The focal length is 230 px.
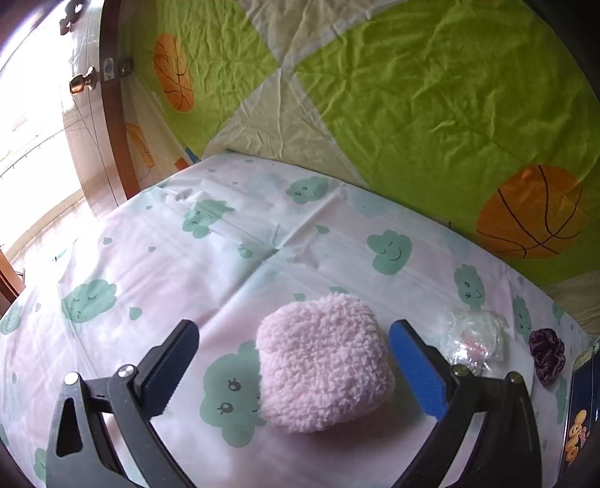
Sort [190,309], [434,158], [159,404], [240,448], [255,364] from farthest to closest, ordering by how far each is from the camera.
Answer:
[434,158] > [190,309] > [255,364] > [240,448] > [159,404]

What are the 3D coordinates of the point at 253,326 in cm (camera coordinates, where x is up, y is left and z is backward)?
(-4.5, 2.6, -14.2)

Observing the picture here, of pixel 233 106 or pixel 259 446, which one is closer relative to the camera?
pixel 259 446

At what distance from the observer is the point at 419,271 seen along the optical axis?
0.628ft

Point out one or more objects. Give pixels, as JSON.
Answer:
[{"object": "purple scrunchie", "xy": [546, 355]}, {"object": "brass knob", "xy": [83, 83]}, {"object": "clear plastic packet", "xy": [473, 338]}]

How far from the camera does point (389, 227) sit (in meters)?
0.233

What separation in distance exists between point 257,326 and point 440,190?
0.720 ft

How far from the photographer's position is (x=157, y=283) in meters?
0.157

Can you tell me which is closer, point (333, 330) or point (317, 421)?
point (317, 421)

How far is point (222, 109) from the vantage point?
0.902 ft

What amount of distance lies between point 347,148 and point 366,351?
0.687 feet

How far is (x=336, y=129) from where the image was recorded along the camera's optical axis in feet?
0.710

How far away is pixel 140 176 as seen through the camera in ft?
1.623

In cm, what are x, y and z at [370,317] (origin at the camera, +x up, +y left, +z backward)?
(-3.4, -4.4, -12.2)

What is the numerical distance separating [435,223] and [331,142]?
0.514ft

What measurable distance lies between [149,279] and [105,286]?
0.047m

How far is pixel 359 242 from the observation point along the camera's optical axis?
8.32 inches

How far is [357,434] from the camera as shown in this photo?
98 millimetres
